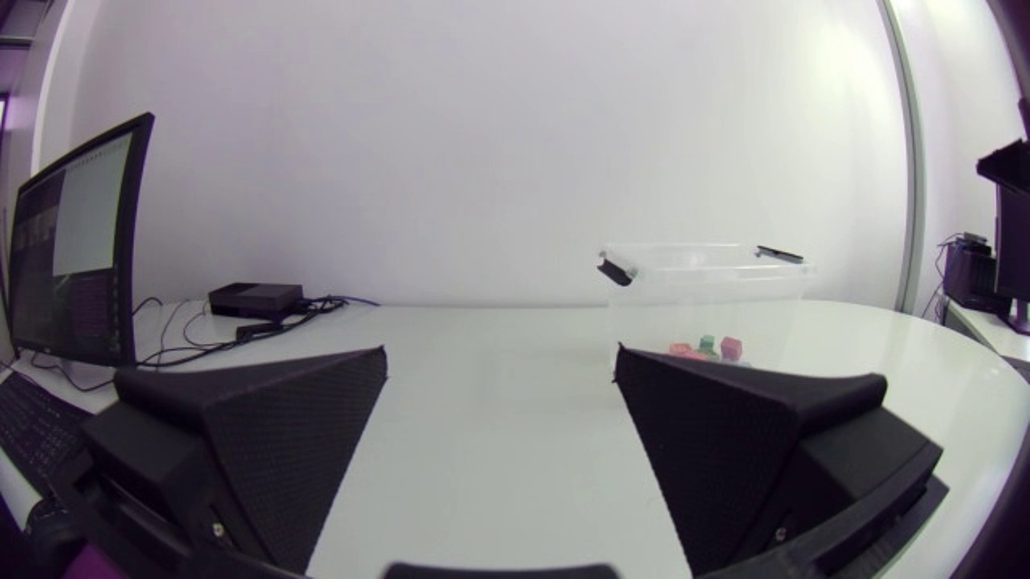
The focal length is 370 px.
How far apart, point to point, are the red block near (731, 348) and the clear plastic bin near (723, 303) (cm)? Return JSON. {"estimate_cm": 6.5}
